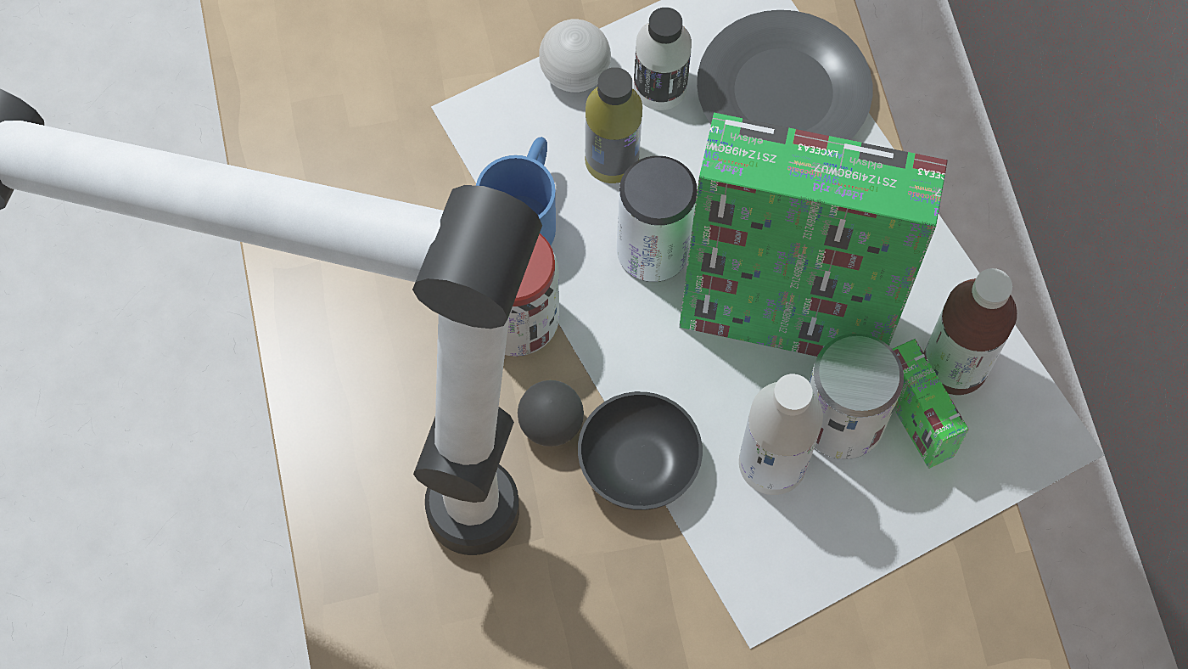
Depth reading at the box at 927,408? approximately 1.60 m
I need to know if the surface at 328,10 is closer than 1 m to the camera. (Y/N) N
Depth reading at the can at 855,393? approximately 1.56 m
